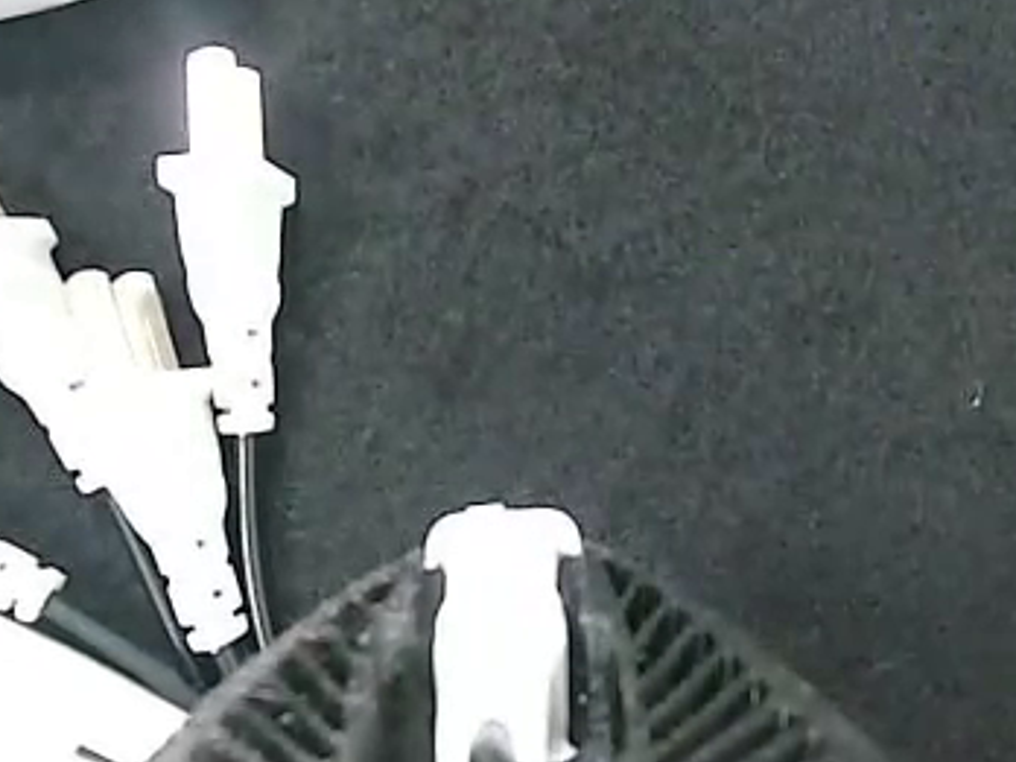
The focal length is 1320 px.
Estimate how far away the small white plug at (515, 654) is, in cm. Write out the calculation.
Physical size ≈ 1.2 cm
Edges: (433, 659), (567, 652)
Apparent size = √((567 − 433)² + (659 − 652)²) = 134 px
Depth = focal length × physical size / apparent size = 1320 × 1.2 / 134 = 11.8 cm
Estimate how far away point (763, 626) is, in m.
0.20
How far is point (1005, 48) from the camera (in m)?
0.22
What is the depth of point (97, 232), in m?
0.20
